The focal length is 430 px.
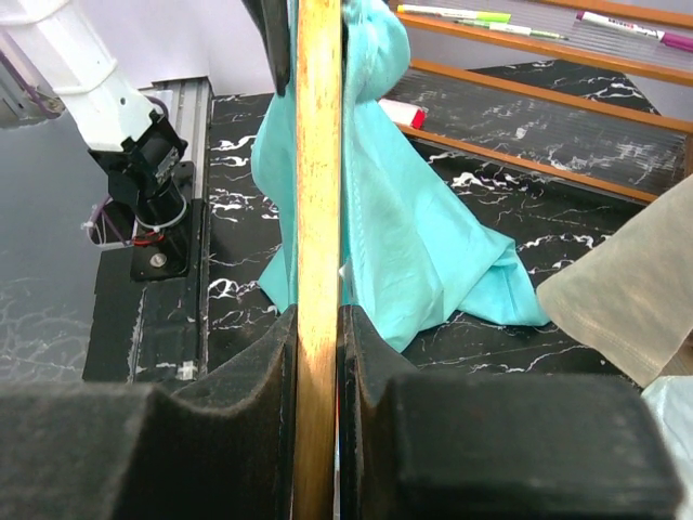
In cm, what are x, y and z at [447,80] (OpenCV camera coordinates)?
(16.9, -30.9, 71.5)

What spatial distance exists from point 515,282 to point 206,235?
383 mm

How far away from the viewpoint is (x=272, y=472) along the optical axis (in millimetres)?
67

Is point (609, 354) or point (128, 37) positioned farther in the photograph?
point (128, 37)

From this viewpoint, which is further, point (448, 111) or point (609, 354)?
point (448, 111)

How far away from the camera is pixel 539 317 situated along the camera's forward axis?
0.46 meters

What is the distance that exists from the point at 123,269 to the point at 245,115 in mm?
317

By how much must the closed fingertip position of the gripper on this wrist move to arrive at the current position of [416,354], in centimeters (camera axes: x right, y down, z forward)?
(8.1, 8.0, 30.3)

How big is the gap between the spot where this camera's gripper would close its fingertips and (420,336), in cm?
33.3

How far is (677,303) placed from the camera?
0.791 feet

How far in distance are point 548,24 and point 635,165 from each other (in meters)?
0.24

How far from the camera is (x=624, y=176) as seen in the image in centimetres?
58.8

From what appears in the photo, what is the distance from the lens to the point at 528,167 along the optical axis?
0.58m

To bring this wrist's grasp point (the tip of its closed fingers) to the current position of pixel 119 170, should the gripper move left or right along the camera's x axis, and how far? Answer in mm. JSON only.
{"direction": "left", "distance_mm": 232}

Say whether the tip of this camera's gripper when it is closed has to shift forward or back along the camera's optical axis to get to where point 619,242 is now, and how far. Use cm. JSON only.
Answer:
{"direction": "forward", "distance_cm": 11.8}

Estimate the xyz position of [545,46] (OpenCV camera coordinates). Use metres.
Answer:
(0.232, -0.255, 0.494)

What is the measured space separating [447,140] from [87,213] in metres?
0.51

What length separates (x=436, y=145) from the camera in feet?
2.07

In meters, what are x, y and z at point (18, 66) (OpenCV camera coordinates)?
(-0.496, -0.298, 0.638)

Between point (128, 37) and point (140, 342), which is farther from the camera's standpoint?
point (128, 37)

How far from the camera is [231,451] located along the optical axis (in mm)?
50

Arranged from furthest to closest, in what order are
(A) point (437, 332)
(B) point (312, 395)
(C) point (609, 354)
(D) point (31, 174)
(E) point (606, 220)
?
(D) point (31, 174) → (E) point (606, 220) → (A) point (437, 332) → (C) point (609, 354) → (B) point (312, 395)

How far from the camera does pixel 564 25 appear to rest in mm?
525

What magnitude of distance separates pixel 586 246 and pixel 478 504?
0.58 meters

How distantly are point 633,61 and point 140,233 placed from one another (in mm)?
622

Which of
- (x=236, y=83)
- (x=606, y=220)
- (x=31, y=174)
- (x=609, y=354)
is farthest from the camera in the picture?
(x=236, y=83)

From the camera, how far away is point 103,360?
1.496 feet
